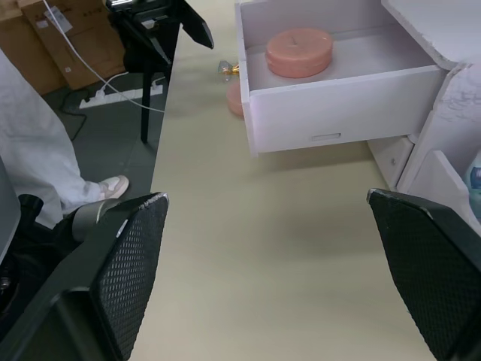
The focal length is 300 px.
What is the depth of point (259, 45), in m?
0.281
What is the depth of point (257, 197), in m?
0.260
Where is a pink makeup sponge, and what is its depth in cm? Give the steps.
Position in the image: (300, 50)
Opposite edges: (265, 53), (331, 53)
Size in pixels = 331 - 265 = 66 px
Real size ~ 5.3 cm
Depth = focal length * real size / size in pixels = 300 * 5.3 / 66 = 24.1 cm
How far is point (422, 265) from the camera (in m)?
0.073
